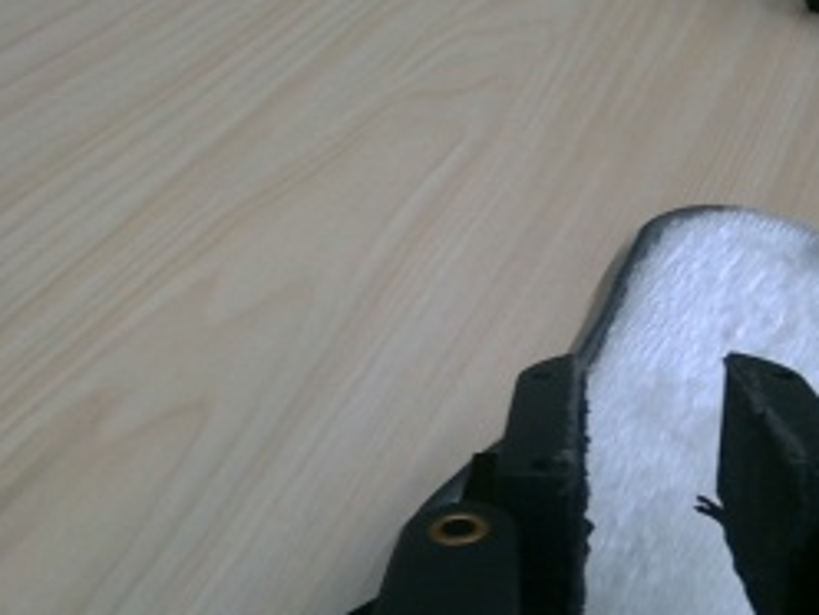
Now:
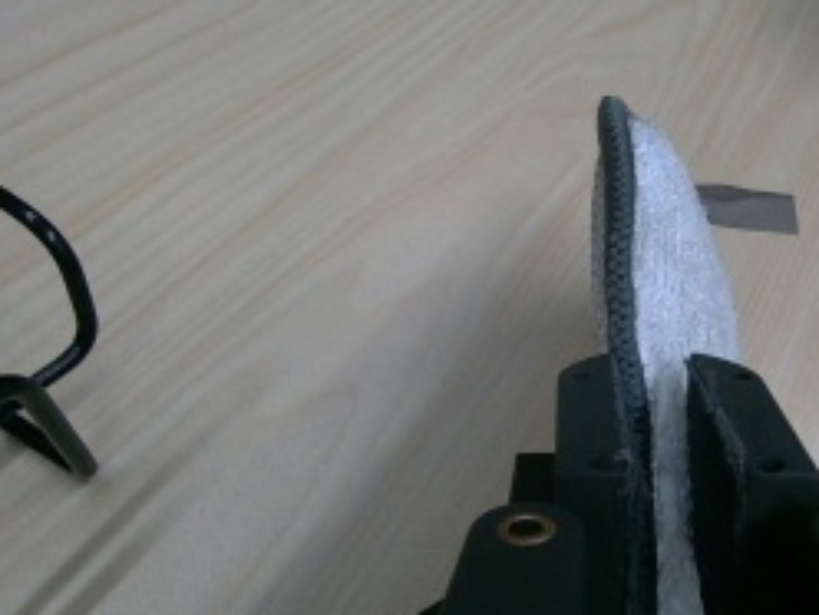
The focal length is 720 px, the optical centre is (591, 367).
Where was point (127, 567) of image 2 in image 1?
out of view
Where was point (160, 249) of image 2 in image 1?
[2, 281]
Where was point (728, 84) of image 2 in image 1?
[634, 40]
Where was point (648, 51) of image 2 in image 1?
[546, 17]
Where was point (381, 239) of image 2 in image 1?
[241, 244]
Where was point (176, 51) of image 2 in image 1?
[32, 78]
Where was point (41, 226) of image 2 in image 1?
out of view
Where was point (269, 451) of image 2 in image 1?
[107, 478]
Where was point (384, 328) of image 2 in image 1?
[241, 337]
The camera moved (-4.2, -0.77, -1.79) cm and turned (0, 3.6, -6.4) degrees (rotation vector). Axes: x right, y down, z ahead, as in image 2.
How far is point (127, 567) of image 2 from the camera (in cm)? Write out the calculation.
Same point in image 1: out of view, so can't triangulate
Depth by eye: about 14.6 cm
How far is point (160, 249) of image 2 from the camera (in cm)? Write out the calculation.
Same point in image 1: (2, 281)
Lens distortion: small
Corrected for the turn = (2, 281) rotated by (0, -3.6, 6.4) degrees = (-63, 205)
Parallax in x = -63 - 160 = -223 px
Pixels from centre = -63 - 591 = -654 px
Depth = (focal length * move right - pixels from centre * move ahead) / parallax = (720 * (-4.2) - (-654) * (-1.79)) / (-223) = (-3024 - 1170.66) / (-223) = -4194.66 / (-223) = 18.8 cm
